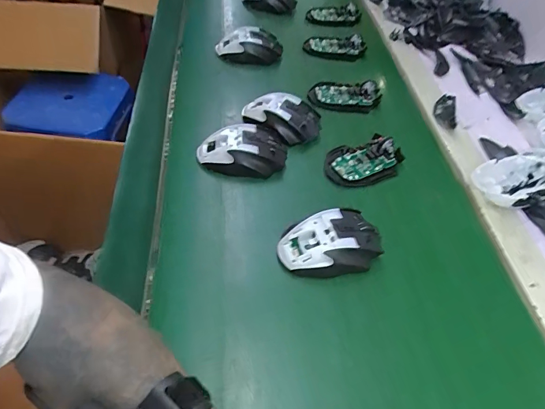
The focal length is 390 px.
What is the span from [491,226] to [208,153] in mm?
367

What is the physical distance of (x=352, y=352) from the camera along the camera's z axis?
39.9 cm

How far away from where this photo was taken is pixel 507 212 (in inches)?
20.85

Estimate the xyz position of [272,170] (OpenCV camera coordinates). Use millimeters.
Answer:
(0, -45, 528)

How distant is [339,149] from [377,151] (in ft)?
0.17

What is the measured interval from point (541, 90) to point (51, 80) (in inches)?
41.78

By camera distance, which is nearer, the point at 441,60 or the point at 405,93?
the point at 405,93

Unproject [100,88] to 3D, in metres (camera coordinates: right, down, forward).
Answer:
(-0.457, -0.307, 1.018)

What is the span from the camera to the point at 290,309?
1.387ft

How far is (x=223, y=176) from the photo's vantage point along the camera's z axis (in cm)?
51.0

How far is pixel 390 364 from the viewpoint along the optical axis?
0.39m

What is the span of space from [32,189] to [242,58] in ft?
1.74

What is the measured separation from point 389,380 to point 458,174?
318 mm

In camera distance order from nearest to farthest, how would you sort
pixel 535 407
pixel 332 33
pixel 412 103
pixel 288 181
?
1. pixel 535 407
2. pixel 288 181
3. pixel 412 103
4. pixel 332 33

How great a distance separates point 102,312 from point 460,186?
0.47m

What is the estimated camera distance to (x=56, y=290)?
29.1cm

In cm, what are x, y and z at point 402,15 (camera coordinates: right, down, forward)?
(27.8, -40.6, 86.7)

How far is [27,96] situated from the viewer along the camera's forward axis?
1002 millimetres

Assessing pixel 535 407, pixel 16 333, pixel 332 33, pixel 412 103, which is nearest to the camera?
pixel 16 333

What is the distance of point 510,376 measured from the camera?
376mm

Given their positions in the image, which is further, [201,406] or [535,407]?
[535,407]

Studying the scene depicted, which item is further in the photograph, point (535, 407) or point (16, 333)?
point (535, 407)

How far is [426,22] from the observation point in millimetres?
853
